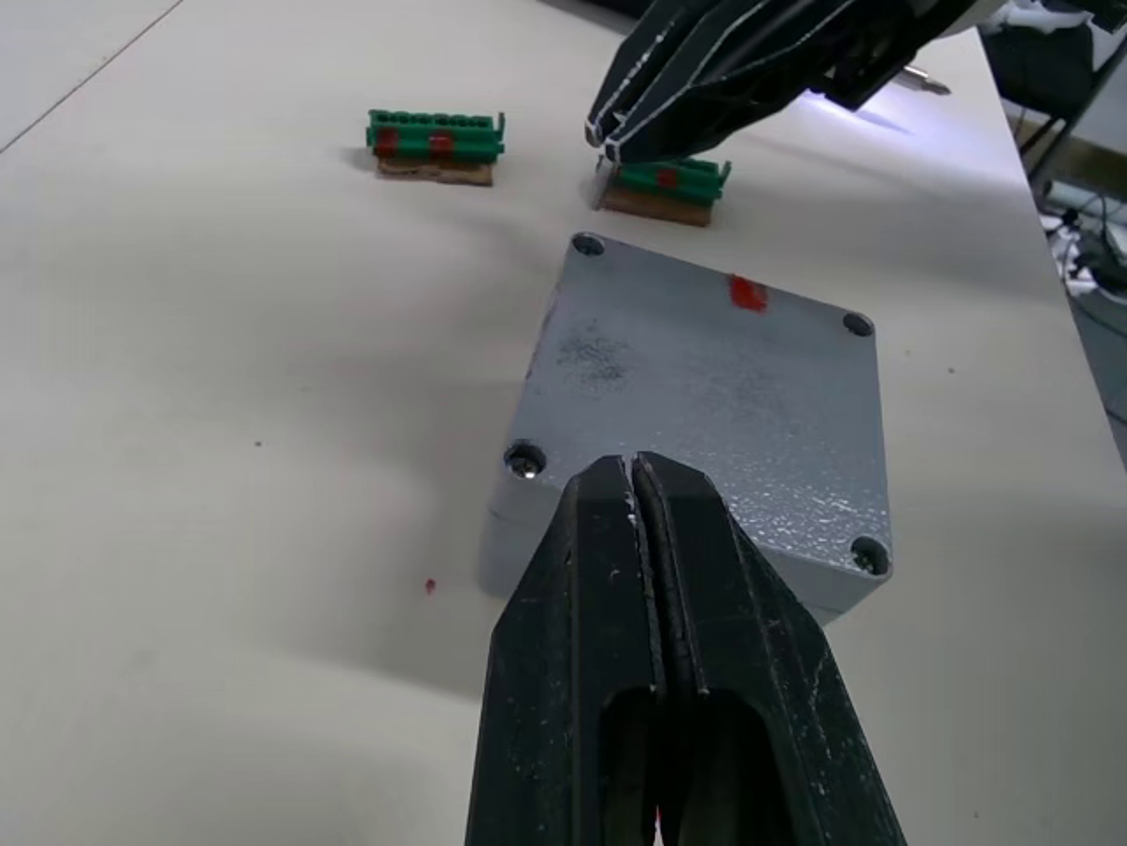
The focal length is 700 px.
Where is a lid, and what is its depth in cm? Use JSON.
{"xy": [705, 378], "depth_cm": 14.5}
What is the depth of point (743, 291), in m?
0.158
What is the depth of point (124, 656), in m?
0.131
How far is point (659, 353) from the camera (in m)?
0.146
